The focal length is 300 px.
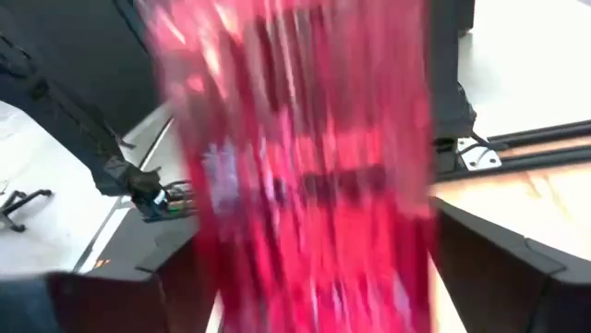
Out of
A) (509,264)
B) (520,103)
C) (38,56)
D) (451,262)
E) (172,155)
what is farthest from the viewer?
(172,155)

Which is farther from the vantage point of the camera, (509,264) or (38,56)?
(38,56)

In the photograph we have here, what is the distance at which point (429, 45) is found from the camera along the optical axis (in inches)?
14.46

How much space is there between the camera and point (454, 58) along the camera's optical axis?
0.374m

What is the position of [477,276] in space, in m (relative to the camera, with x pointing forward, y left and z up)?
(0.080, -0.049, -0.030)

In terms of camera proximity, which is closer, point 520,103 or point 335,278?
point 335,278

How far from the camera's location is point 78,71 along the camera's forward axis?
2.480m

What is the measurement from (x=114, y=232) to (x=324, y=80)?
2193 millimetres

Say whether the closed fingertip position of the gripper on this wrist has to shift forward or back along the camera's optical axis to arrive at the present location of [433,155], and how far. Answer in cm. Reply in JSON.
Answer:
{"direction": "forward", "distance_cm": 39.1}

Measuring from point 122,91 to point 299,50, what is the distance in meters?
3.234

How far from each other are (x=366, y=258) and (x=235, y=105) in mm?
56

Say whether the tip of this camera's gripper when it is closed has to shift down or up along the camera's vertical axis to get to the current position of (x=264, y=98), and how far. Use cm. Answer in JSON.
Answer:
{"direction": "up", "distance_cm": 3.6}

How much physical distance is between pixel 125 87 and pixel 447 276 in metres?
3.269

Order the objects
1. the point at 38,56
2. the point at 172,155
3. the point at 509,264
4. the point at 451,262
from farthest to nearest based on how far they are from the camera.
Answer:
the point at 172,155 > the point at 38,56 > the point at 451,262 > the point at 509,264

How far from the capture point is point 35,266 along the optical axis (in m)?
1.906

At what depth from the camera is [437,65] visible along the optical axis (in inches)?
14.90

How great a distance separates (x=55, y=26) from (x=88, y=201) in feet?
4.510

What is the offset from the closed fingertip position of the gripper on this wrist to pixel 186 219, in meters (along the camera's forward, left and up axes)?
(0.554, 0.250, -0.103)

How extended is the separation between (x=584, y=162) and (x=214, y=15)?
60.9 cm

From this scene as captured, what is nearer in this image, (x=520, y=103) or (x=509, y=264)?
(x=509, y=264)

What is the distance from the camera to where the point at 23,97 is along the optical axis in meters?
0.452

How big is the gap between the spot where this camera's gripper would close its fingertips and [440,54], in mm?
347

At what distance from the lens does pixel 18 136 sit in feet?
10.472

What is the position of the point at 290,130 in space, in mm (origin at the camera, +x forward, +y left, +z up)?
(80, 1, 9)

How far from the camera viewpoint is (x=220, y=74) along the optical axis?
77 mm

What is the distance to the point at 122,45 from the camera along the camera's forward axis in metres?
2.704

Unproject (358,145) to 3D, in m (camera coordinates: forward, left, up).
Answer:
(0.080, -0.017, 0.005)
